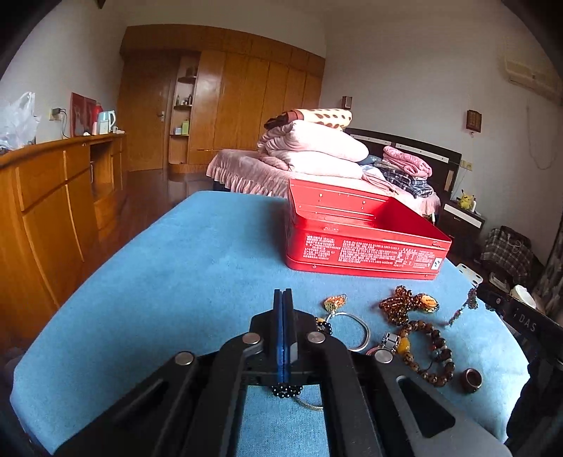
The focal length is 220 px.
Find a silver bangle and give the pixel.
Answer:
(355, 332)

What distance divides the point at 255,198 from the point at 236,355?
1.486 ft

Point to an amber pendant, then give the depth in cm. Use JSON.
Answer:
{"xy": [408, 305], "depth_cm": 20.8}

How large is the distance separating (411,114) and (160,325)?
3.178 m

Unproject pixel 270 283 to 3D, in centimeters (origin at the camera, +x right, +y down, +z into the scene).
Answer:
(-1.3, 4.8, 23.5)

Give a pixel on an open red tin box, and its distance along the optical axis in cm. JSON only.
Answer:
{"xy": [366, 243], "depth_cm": 24.5}

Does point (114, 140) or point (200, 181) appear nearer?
point (114, 140)

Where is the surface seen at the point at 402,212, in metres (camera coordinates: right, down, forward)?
(0.253, -0.056, 0.402)

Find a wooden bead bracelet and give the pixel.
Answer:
(434, 352)

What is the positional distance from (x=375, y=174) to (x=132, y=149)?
3667mm

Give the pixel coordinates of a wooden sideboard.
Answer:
[52,197]

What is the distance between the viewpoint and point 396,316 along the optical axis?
0.629ft

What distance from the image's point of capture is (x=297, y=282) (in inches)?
9.48

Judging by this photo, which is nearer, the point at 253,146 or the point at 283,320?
the point at 283,320

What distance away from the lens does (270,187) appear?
1.214 metres

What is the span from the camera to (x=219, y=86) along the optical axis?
103.32 inches

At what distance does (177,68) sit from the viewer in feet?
7.999

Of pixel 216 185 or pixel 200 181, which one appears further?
pixel 200 181

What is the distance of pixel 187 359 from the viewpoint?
63 mm

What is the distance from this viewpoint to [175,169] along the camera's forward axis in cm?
299.4

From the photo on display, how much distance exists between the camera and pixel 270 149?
4.396 feet

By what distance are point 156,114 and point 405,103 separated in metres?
3.835
